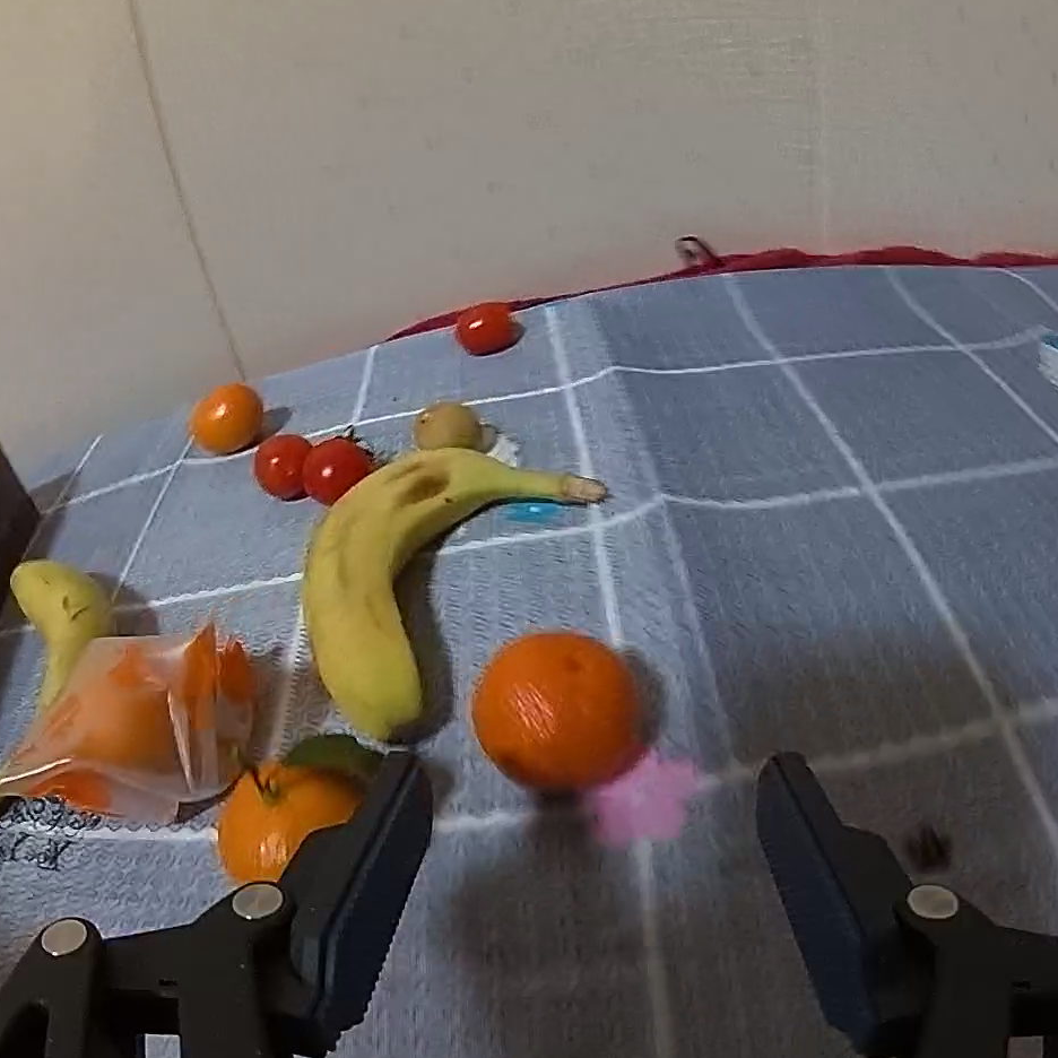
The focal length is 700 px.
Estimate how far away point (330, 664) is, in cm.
18.5
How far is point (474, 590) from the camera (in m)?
0.229
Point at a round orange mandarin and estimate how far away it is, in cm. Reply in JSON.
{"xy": [558, 711], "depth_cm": 15.3}
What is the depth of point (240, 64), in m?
0.281
